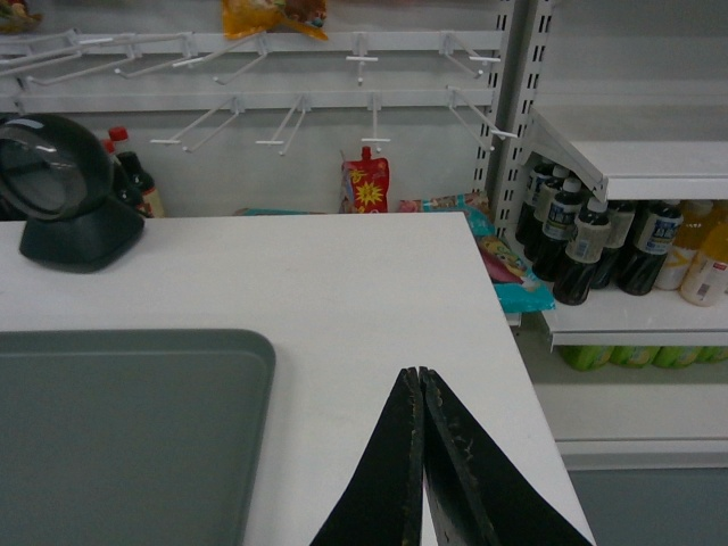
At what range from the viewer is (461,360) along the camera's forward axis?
354mm

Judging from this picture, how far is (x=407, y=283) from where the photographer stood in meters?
0.428

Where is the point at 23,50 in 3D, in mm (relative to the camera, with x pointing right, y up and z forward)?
(-580, 384, 761)

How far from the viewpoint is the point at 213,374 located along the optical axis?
33.2cm

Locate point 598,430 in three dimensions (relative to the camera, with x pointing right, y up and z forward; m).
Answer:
(0.461, -0.304, 0.927)

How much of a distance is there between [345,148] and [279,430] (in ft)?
2.354

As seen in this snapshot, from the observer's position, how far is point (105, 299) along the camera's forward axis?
40.6 centimetres

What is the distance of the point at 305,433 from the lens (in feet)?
0.975

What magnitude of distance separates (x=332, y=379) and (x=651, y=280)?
78.2 cm

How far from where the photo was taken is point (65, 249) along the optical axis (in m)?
0.425

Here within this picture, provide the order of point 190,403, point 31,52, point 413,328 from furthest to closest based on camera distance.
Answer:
point 31,52
point 413,328
point 190,403

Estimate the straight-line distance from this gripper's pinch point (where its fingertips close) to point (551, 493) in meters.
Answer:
0.221

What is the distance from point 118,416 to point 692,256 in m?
0.943

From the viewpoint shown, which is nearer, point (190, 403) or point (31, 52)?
point (190, 403)

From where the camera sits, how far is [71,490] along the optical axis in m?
0.266

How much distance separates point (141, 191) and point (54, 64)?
251 mm

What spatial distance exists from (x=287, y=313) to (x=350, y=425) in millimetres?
127

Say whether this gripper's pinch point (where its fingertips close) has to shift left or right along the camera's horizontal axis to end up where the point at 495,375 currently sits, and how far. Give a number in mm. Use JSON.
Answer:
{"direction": "right", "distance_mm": 83}

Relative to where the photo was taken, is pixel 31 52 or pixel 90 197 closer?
pixel 90 197

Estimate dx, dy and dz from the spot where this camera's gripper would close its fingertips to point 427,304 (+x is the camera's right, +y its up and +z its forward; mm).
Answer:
(39, 3, 304)

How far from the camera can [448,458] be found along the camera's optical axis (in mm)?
77

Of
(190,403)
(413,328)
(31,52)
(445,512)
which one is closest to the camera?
(445,512)

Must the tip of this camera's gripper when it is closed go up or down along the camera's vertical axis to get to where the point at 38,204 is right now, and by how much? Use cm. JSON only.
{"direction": "up", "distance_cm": 9.4}

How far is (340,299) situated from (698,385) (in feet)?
3.273

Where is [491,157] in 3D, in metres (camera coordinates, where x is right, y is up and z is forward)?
(0.257, 0.267, 0.982)

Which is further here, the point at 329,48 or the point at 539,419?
the point at 329,48

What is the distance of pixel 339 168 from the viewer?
0.945 m
